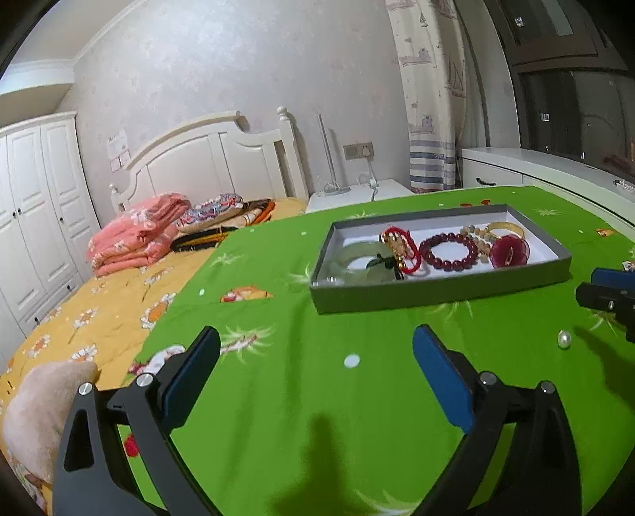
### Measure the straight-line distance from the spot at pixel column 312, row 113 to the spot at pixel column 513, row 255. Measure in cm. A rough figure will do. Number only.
137

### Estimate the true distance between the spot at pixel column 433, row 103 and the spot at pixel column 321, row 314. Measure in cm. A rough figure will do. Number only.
115

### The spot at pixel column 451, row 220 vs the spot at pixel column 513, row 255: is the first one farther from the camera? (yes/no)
Yes

